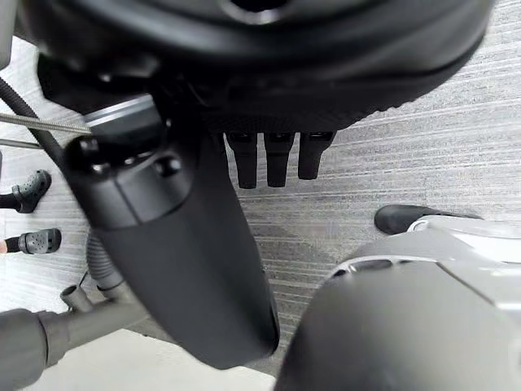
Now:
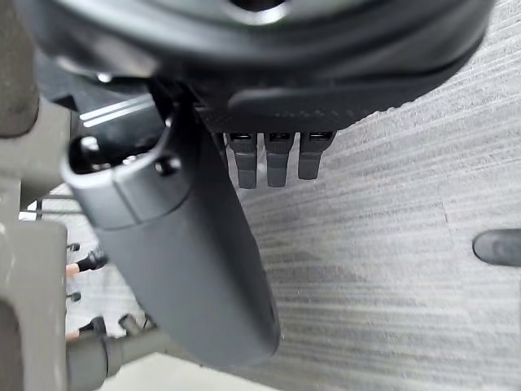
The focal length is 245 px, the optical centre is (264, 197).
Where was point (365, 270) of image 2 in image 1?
[338, 251]
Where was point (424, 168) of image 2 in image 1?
[415, 157]
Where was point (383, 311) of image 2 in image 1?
hidden
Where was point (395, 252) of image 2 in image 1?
[371, 237]
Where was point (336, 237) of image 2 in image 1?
[315, 215]
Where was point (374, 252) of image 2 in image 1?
[351, 235]
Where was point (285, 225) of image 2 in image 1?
[261, 196]
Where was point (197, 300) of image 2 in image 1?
moved
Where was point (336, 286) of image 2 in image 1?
[307, 264]
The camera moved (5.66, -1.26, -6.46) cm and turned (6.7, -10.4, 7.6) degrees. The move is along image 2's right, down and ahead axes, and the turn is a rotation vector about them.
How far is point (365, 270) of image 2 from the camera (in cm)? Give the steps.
In image 1: (338, 251)
Lens distortion: small
Without the rotation = (338, 251) rotated by (-6.7, 10.4, -7.6) degrees = (403, 273)
Shift in x = 403 - 365 = 38 px
Pixels from centre = 403 - 264 = 139 px
Depth = (focal length * move right - pixels from centre * move ahead) / shift = (245 * 5.66 - 139 * (-6.46)) / 38 = (1386.7 - (-897.94)) / 38 = 2284.64 / 38 = 60.1 cm
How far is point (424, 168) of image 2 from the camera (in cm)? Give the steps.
In image 1: (415, 157)
Lens distortion: small
Without the rotation = (415, 157) rotated by (-6.7, 10.4, -7.6) degrees = (475, 157)
Shift in x = 475 - 424 = 51 px
Pixels from centre = 475 - 264 = 211 px
Depth = (focal length * move right - pixels from centre * move ahead) / shift = (245 * 5.66 - 211 * (-6.46)) / 51 = (1386.7 - (-1363.06)) / 51 = 2749.76 / 51 = 53.9 cm
